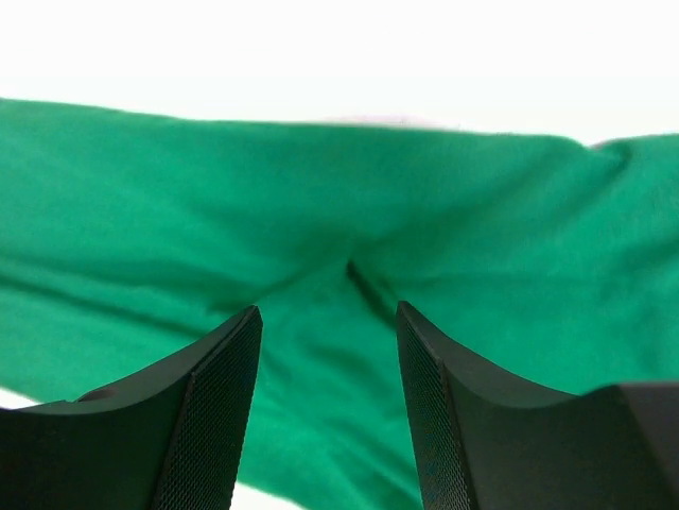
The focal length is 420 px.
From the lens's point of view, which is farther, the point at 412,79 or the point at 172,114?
the point at 172,114

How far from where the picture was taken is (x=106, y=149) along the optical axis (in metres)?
0.195

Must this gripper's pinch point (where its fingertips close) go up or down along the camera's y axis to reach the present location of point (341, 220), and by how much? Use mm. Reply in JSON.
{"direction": "up", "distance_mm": 35}

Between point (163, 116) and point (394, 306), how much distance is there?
0.423 ft

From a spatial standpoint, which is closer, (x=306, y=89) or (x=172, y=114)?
(x=306, y=89)

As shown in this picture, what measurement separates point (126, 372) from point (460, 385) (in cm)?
25.0

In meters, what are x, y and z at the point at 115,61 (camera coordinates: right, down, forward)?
(-0.096, -0.084, 0.175)

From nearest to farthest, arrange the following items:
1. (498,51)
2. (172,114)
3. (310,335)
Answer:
(498,51)
(172,114)
(310,335)

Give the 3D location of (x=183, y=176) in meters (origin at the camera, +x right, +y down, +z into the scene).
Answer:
(-0.072, -0.037, 0.189)

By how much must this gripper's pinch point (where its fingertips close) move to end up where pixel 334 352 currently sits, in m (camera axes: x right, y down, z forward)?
(0.002, 0.026, 0.055)

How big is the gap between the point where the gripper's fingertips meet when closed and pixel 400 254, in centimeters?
4.2

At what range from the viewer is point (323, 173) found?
0.167 m

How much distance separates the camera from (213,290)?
0.694 ft

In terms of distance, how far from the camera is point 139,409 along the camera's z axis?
0.064 meters

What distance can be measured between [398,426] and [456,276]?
9.0cm

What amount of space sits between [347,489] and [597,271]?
7.02 inches

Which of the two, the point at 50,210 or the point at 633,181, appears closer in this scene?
the point at 633,181

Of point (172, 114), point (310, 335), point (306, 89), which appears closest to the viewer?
point (306, 89)

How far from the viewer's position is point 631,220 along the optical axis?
138mm

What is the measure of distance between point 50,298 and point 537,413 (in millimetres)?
292

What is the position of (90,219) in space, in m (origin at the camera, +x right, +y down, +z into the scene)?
(-0.132, -0.021, 0.218)

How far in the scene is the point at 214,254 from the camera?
20.2cm

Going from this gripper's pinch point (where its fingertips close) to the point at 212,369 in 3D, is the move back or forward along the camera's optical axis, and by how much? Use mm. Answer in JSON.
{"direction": "back", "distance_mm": 53}

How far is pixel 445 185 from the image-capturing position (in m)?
0.154

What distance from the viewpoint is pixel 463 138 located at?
5.73 inches

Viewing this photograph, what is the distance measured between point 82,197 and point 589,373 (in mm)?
249

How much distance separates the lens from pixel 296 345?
0.690ft
